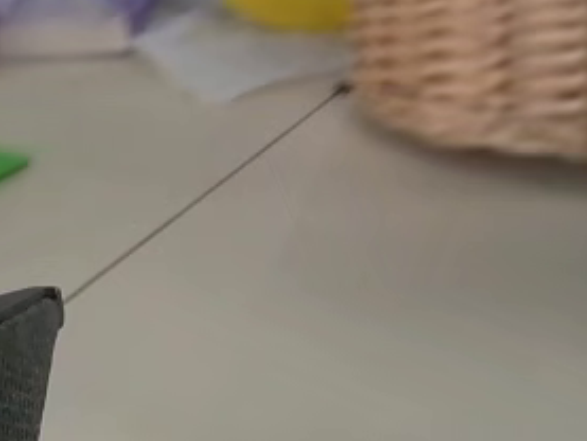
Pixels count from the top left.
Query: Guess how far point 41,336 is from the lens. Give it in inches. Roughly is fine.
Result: 4 inches.
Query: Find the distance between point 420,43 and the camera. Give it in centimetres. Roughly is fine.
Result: 37 centimetres.
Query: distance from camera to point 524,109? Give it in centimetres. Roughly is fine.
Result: 35 centimetres.
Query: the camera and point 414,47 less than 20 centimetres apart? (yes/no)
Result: No.
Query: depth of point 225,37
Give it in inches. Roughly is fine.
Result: 22 inches.
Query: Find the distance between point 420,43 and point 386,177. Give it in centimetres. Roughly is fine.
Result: 6 centimetres.
